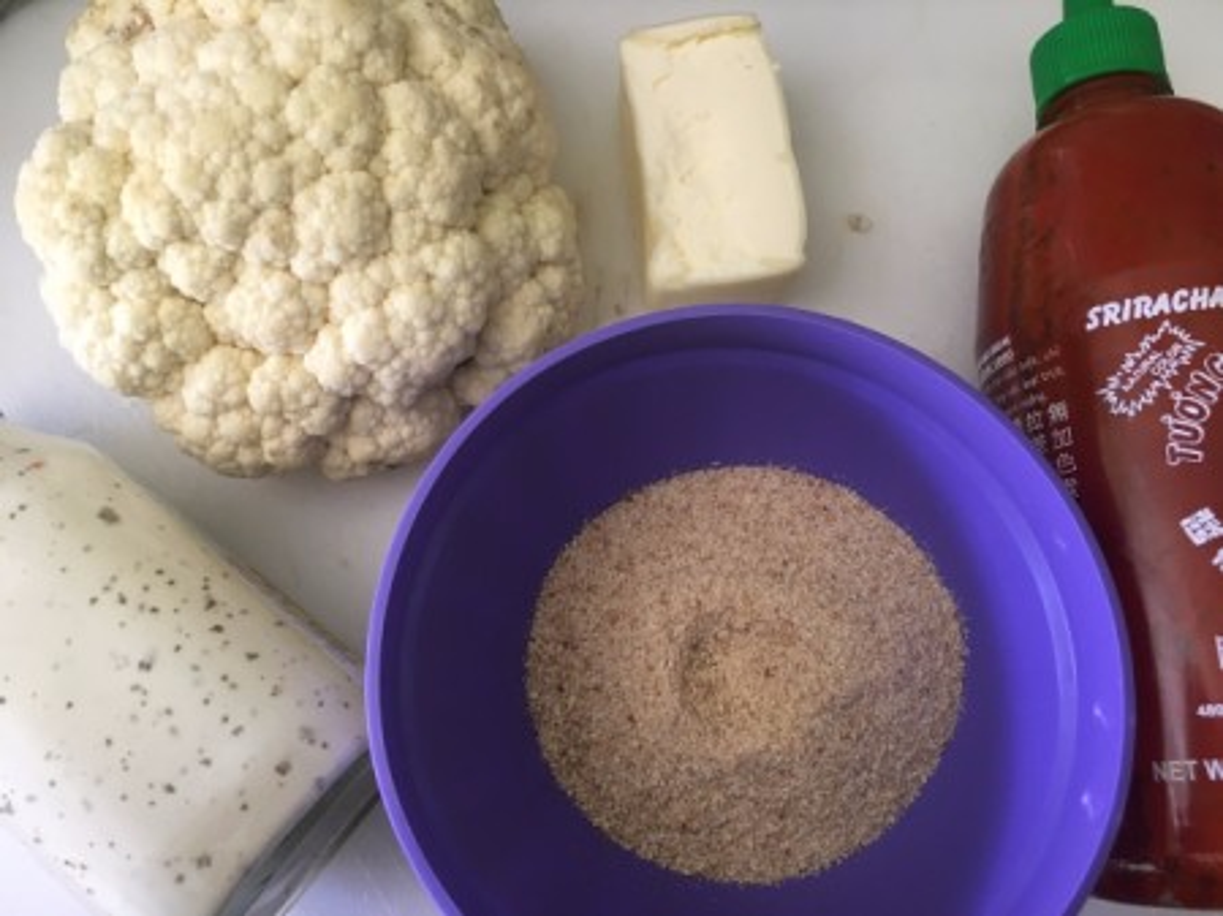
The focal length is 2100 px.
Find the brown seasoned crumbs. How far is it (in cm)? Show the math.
Pixel: (746, 675)
Edge pixels: (528, 675), (963, 670)
Size in pixels = sqrt((963 - 528)**2 + (675 - 670)**2) = 435 px
Real size ~ 9.4 cm
Distance from the camera = focal length * real size / size in pixels = 2100 * 9.4 / 435 = 45.4 cm
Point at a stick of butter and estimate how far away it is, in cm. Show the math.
Pixel: (710, 161)
Edge pixels: (688, 20), (732, 300)
Size in pixels = sqrt((732 - 688)**2 + (300 - 20)**2) = 283 px
Real size ~ 6.2 cm
Distance from the camera = focal length * real size / size in pixels = 2100 * 6.2 / 283 = 46.0 cm
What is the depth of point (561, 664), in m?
0.457
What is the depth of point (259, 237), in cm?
42.6
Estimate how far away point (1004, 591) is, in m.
0.446
